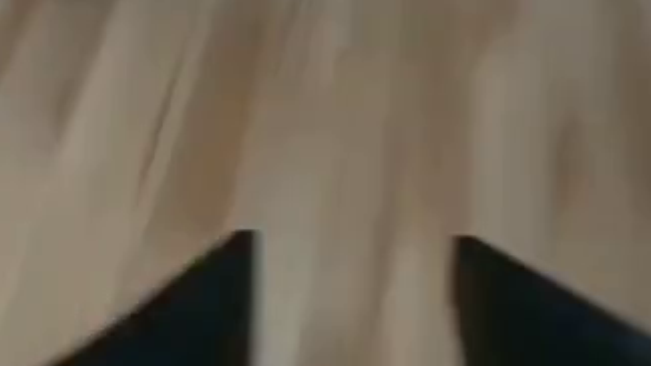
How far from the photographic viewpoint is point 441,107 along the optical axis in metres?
0.359

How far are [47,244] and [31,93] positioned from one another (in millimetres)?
81

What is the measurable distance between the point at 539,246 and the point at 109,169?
0.217 metres

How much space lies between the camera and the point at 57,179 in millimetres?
303

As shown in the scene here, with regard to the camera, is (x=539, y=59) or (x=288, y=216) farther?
(x=539, y=59)

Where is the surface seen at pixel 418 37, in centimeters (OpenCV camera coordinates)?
(5.4, -8.5, 37.7)

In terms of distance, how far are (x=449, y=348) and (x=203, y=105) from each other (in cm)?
16.9

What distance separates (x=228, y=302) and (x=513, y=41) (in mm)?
343

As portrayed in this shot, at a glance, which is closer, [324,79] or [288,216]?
[288,216]

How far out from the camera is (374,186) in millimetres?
332

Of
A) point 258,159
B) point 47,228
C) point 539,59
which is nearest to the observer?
point 47,228

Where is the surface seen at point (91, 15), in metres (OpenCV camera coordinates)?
(-0.127, -0.091, 0.343)

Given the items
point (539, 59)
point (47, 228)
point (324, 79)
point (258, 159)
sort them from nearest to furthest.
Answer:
1. point (47, 228)
2. point (258, 159)
3. point (324, 79)
4. point (539, 59)

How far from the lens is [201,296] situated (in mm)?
81

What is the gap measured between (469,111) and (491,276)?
28.3cm

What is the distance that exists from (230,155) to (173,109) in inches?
1.52

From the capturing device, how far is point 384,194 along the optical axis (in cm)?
33.1

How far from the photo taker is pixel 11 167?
302 mm

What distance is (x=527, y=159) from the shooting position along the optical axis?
1.161 ft

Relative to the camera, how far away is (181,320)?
0.074 m

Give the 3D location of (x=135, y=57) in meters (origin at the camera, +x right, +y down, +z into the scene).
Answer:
(-0.100, -0.066, 0.337)

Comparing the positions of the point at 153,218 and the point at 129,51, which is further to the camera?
the point at 129,51

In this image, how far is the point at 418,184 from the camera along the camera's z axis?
1.104 feet
